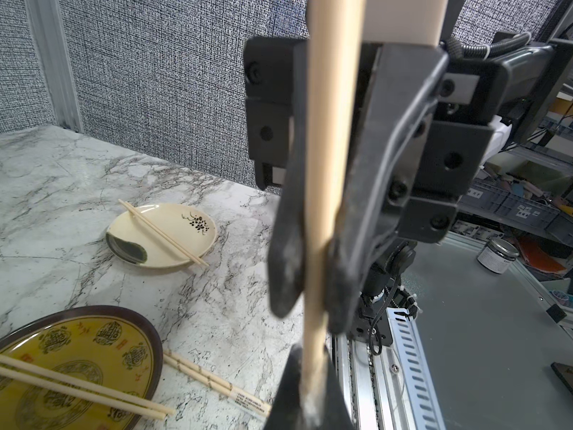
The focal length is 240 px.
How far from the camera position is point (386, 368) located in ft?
1.01

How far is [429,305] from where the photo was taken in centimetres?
42.3

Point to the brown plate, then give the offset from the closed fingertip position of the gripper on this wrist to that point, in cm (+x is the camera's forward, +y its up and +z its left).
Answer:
[153,347], offset (16.2, -7.5, 14.3)

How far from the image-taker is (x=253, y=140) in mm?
103

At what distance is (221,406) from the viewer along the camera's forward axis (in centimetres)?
6.8

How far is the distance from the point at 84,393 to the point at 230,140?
1.727ft

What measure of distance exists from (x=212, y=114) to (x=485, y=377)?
0.72 metres

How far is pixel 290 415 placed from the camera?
0.196ft

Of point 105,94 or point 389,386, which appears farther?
point 105,94

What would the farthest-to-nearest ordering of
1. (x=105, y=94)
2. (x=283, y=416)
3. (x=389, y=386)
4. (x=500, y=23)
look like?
(x=105, y=94) > (x=500, y=23) > (x=389, y=386) > (x=283, y=416)

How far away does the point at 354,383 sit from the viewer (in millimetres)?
78

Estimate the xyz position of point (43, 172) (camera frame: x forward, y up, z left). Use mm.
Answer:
(454, 69, 421)

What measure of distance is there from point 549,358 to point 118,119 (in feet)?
3.44

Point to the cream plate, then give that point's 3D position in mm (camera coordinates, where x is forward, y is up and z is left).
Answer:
[171, 256], at (370, -59, 168)

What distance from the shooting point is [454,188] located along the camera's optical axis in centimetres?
9.6

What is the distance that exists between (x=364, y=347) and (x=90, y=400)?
0.30m

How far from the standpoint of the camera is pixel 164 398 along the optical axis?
235 millimetres

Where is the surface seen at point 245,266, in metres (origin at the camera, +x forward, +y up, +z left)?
(0.393, -0.078, 0.064)

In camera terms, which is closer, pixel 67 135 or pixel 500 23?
pixel 500 23
